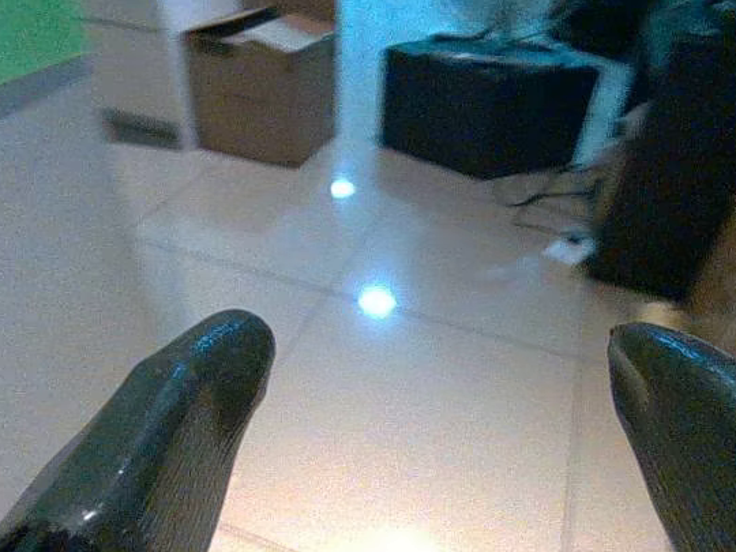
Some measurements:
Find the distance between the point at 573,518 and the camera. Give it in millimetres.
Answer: 789 millimetres
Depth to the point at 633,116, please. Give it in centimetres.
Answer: 109.1 centimetres
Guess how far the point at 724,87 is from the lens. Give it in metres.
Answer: 0.879 metres
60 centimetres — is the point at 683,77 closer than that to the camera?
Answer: no
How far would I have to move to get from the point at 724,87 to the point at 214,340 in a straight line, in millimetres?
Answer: 1041 millimetres
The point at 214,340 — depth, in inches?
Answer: 3.7 inches
